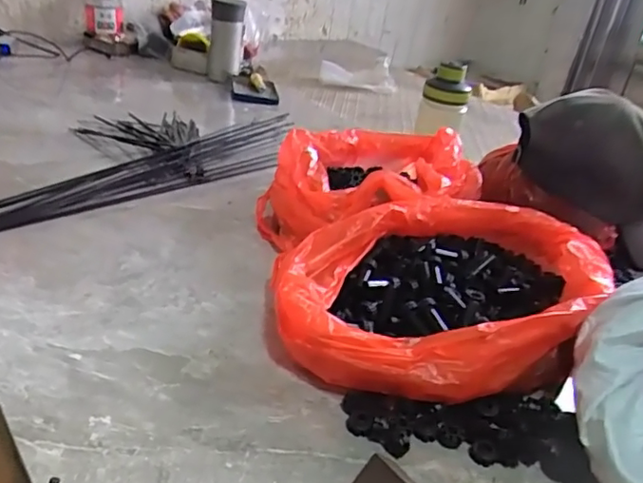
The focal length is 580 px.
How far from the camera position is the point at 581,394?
44.5cm

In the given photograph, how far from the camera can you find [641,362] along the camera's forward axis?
0.451 meters

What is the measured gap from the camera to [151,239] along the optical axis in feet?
2.176

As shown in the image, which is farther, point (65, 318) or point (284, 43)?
point (284, 43)

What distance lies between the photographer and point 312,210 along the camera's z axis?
0.655 meters

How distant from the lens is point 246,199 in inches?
31.83

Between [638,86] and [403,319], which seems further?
[638,86]

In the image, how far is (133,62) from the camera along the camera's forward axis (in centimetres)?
146.6

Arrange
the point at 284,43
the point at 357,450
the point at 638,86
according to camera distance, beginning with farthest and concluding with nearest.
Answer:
the point at 638,86
the point at 284,43
the point at 357,450

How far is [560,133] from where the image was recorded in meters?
0.719

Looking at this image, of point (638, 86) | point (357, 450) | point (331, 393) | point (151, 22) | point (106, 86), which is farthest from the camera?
point (638, 86)

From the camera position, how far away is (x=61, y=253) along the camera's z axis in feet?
2.015

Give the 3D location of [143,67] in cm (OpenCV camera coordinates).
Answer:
(-44.1, -43.3, 144.1)

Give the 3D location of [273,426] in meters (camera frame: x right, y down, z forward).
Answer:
(-0.037, 0.140, 0.439)

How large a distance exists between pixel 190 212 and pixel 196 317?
0.790 feet

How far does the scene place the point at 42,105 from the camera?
105.8 cm

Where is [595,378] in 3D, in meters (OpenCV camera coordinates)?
(0.210, 0.105, 0.445)

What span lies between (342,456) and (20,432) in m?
0.228

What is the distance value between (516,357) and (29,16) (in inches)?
57.45

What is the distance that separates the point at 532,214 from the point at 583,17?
68.84 inches

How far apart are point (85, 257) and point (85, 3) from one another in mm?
1173

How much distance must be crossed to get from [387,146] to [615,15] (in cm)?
171.8

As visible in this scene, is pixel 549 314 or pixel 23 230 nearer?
pixel 549 314
